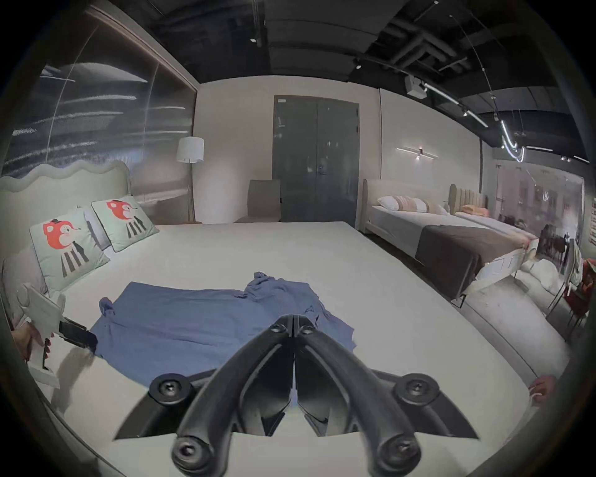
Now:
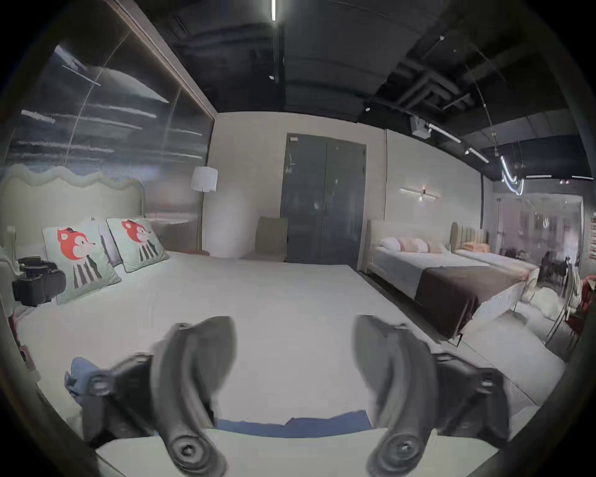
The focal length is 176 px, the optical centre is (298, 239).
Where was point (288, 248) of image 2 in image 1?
[282, 209]
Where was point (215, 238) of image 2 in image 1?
[208, 210]
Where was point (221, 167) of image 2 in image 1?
[208, 138]
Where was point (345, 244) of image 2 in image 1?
[342, 205]
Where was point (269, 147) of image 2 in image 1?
[256, 112]
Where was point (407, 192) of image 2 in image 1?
[404, 151]
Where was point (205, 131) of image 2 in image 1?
[187, 104]
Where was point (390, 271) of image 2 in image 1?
[388, 231]
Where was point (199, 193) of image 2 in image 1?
[187, 166]
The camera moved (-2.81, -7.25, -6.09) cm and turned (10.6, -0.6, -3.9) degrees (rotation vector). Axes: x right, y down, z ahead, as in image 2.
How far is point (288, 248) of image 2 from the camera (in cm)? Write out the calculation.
Match in image 1: (282, 209)
Lens distortion: small
With the camera's turn undone = (282, 209) rotated by (-10.6, 0.6, 3.9) degrees = (285, 241)
Disparity in y = 241 - 248 = -7 px, too small to triangulate
Estimated depth ≈ 297.1 cm
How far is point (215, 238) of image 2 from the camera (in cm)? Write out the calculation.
Match in image 1: (208, 210)
Lens distortion: too large to triangulate
Estimated depth ≈ 279.5 cm
